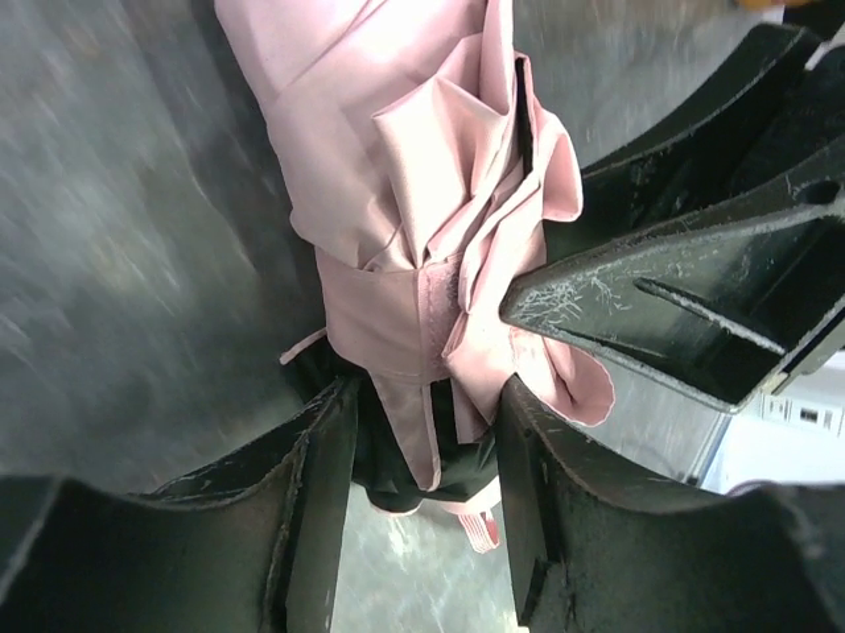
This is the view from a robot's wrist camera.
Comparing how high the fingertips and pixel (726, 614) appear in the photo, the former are higher.
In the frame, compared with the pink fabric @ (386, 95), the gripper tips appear lower.
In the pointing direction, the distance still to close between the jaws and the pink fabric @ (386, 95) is 19mm.
